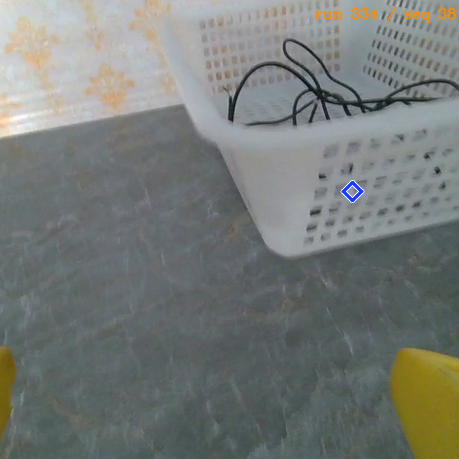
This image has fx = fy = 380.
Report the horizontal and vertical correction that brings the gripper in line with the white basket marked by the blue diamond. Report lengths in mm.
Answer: right by 74, up by 6
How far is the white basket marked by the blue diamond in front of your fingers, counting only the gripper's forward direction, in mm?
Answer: 107
